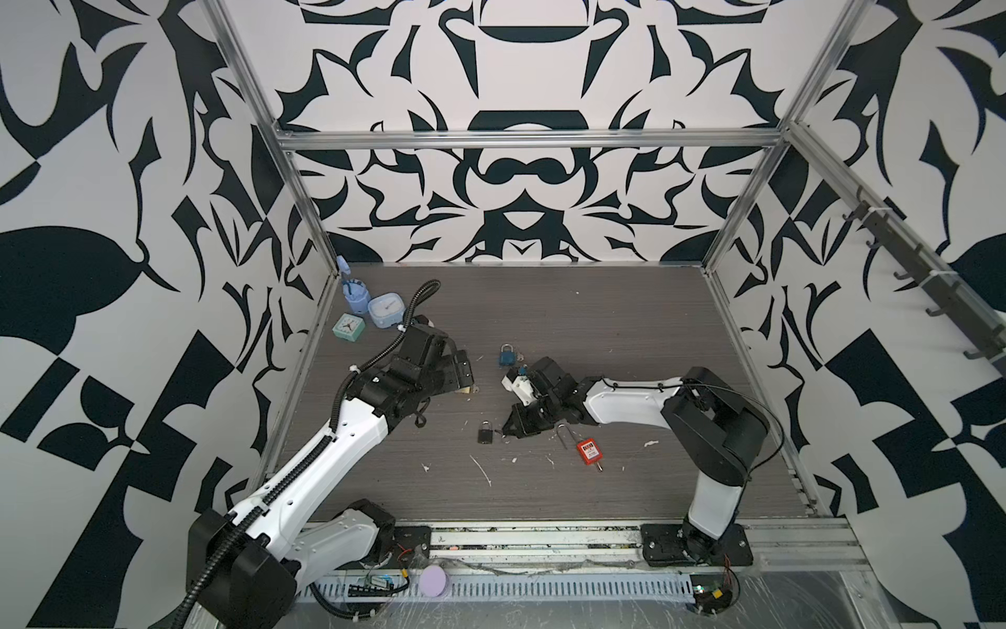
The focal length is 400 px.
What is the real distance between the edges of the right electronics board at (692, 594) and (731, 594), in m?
0.068
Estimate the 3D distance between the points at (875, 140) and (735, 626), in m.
0.905
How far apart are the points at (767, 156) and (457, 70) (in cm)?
77.7
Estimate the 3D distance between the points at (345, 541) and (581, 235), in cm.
97.3
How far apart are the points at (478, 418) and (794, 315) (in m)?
0.779
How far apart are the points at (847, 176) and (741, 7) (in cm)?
38.9
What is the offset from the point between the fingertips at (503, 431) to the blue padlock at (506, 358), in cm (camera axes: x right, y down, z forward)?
0.9, -14.5, 12.9
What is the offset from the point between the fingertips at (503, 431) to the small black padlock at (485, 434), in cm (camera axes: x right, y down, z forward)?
-3.9, 0.8, 0.1
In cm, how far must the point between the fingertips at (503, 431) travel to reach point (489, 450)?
5.2
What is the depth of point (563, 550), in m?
0.764
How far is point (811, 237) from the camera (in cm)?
87.9
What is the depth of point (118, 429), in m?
0.573
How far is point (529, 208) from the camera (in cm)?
114.0
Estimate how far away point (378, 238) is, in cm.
120.3
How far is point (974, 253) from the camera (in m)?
0.582
